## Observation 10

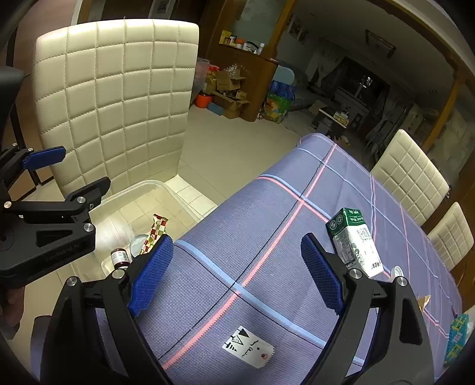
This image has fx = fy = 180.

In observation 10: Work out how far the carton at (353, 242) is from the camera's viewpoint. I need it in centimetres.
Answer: 19 cm
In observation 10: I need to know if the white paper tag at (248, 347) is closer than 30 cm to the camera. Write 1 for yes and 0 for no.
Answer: 1
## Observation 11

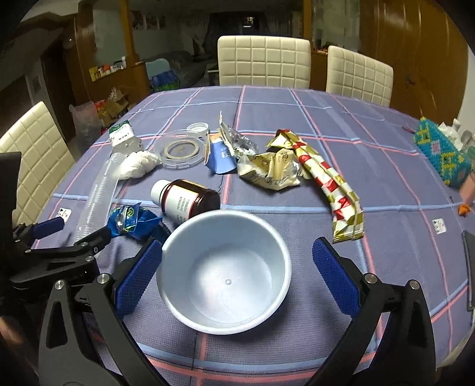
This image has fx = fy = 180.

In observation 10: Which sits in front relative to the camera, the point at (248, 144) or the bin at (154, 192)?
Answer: the bin at (154, 192)
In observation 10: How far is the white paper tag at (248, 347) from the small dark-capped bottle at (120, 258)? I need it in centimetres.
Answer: 36 cm
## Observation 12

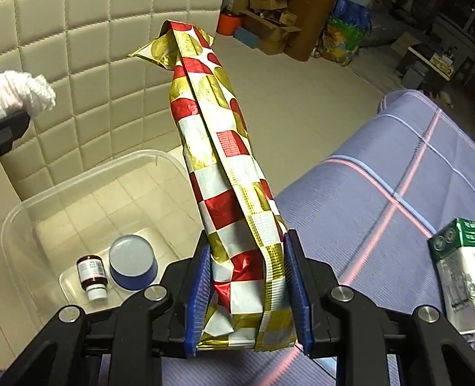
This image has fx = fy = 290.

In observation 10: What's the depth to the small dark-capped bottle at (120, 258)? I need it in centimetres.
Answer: 34 cm
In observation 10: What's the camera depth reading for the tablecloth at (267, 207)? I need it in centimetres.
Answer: 23 cm
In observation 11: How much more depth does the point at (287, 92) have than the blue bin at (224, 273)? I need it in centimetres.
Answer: 38 cm
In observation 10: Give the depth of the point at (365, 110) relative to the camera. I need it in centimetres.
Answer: 426 cm
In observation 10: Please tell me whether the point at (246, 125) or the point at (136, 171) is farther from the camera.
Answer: the point at (246, 125)
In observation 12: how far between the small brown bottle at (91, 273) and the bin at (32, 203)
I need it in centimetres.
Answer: 14 cm
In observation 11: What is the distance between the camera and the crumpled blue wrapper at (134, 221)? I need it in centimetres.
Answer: 15 cm
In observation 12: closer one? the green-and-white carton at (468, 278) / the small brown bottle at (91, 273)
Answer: the green-and-white carton
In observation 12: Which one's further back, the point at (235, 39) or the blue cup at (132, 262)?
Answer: the point at (235, 39)
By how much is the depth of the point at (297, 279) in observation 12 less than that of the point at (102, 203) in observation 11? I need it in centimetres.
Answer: 9 cm
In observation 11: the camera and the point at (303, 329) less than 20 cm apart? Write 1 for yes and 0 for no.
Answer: 1
